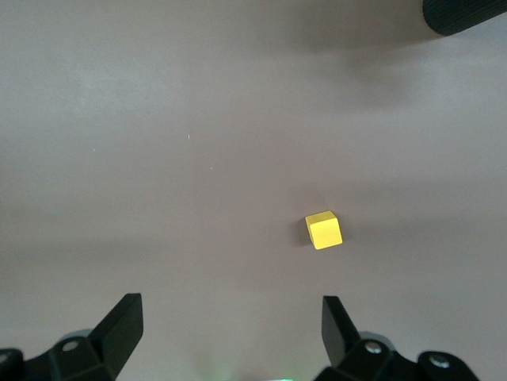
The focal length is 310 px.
remaining stroke from the jaw tips to the yellow block (centimetres) ... 35.7
left/right shift for the yellow block (centimetres; positive means right) ... 12.9
